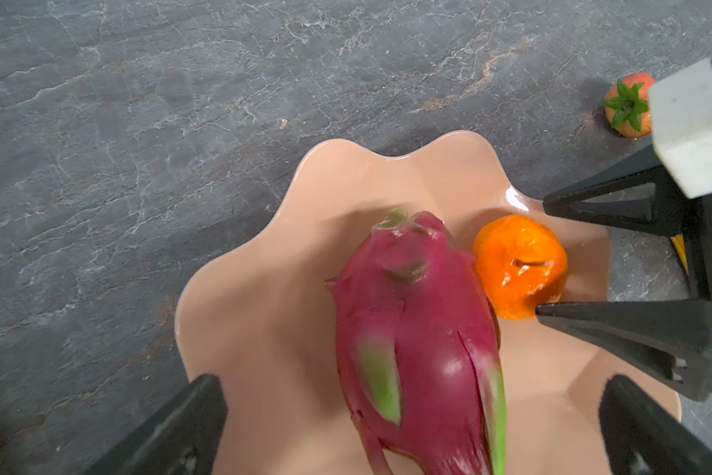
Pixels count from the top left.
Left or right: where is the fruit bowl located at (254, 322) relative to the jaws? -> Left, that's it.
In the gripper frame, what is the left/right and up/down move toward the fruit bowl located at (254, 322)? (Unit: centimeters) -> To center the fruit bowl located at (254, 322) on the tool axis, the gripper moves 7.8cm to the left and 5.9cm down.
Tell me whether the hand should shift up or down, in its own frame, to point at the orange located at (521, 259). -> In gripper coordinates, pointing straight at the orange located at (521, 259) requires the gripper to move down.
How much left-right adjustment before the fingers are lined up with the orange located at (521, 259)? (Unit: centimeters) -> 6.8cm to the right, approximately.
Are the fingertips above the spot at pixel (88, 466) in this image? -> Yes.
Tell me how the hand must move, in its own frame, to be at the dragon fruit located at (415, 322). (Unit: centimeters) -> It's 0.5cm to the right, 3.7cm down and 6.1cm forward in the gripper's frame.
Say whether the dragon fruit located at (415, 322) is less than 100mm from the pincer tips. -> yes
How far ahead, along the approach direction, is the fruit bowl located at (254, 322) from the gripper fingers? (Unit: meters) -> The fruit bowl located at (254, 322): 0.083m.
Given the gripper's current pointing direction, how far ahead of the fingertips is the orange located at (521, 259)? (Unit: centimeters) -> Around 11.7cm to go.
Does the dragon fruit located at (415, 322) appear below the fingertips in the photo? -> No.
